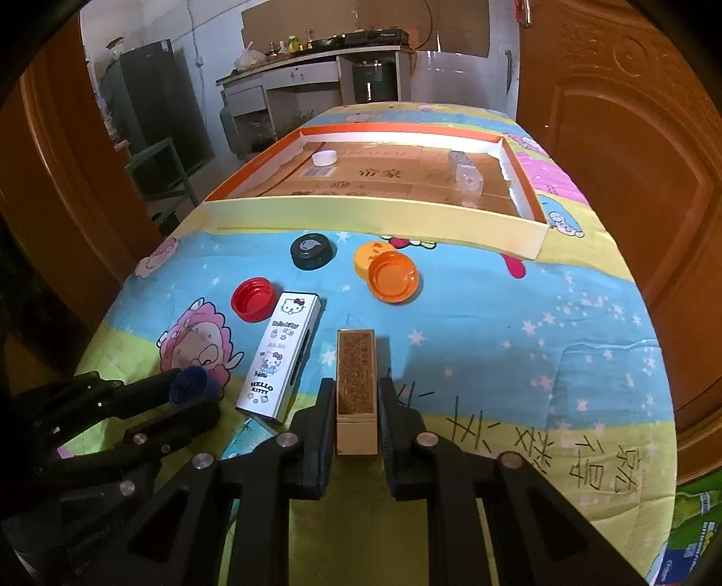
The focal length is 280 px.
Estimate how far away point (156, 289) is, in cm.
20.6
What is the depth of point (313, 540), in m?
0.093
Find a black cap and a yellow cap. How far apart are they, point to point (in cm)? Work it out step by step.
Black cap: at (312, 251), depth ≈ 18.9 cm
Yellow cap: at (367, 251), depth ≈ 18.3 cm
Offset across the image ≈ 3.8 cm
Depth offset = 18.9 - 18.3 = 0.6 cm
Straight-line distance = sqrt(offset across the image^2 + depth offset^2) = sqrt(3.8^2 + 0.6^2) = 3.8 cm
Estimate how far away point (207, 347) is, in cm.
16.4
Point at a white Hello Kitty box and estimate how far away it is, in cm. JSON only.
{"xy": [274, 371], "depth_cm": 13.8}
